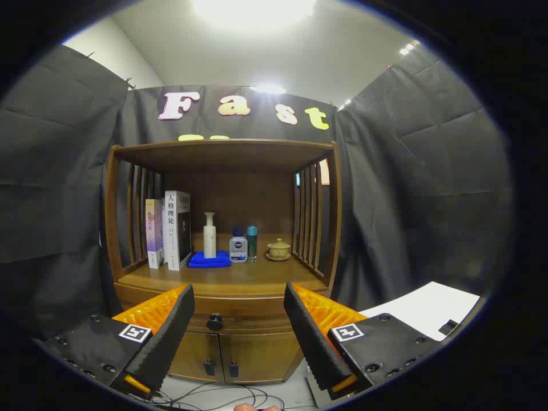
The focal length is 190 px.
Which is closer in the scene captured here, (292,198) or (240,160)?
(240,160)

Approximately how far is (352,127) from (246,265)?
1.263 m

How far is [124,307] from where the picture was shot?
0.290m

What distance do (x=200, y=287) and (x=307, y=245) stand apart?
353mm

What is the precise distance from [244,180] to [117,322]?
69.8 cm

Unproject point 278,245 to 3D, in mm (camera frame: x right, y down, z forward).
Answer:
(19, 157, 629)

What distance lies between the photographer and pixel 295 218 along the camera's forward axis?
2.328ft

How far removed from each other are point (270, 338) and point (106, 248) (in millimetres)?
936

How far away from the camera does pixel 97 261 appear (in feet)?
1.925

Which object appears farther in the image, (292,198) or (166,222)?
(292,198)

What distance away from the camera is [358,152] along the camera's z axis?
3.803ft

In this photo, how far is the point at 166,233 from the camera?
18.28 inches

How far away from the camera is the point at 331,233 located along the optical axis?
0.406m

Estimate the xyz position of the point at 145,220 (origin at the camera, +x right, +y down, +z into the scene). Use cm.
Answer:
(-36.7, 4.8, 44.8)

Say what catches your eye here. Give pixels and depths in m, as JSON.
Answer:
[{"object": "drawer knob", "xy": [214, 322], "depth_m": 0.310}]

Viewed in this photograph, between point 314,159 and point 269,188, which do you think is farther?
point 269,188

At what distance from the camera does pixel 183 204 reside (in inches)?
22.09

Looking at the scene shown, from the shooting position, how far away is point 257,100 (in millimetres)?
1027
